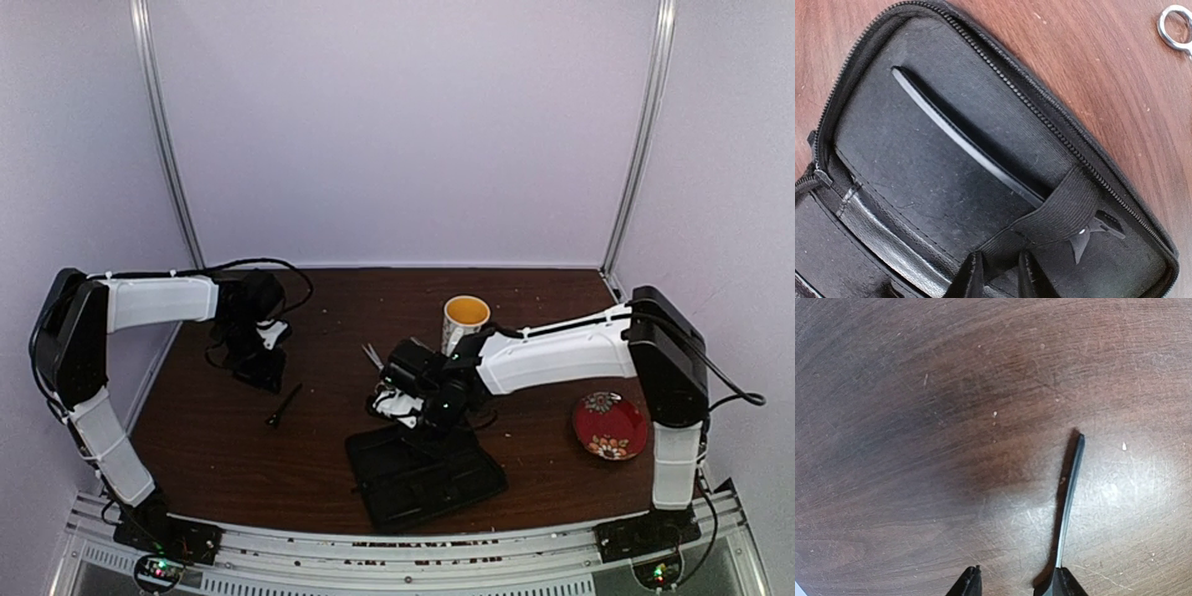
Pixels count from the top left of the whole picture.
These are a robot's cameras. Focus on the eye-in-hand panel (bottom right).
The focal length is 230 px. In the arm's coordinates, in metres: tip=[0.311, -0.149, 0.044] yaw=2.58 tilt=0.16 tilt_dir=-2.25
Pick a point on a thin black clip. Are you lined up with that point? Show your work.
Thin black clip: pixel (1066, 508)
Spot straight below the gripper: (1016, 534)
Error right in the picture ≈ 0.029 m
Error up in the picture ≈ 0.017 m
Picture right, in the arm's axes = (cos(yaw), sin(yaw)) = (cos(2.58), sin(2.58)) = (-0.846, 0.533)
Picture up, in the arm's axes = (-sin(yaw), cos(yaw)) = (-0.533, -0.846)
Move = error right × picture right + error up × picture up = 0.029 × (-0.846, 0.533) + 0.017 × (-0.533, -0.846) = (-0.034, 0.001) m
Goal = tip + move = (0.311, -0.149) + (-0.034, 0.001) = (0.277, -0.148) m
Length of the move = √((-0.034)² + 0.001²) = 0.034 m
Lined up (within 0.02 m)? 0.034 ≥ 0.02, so no
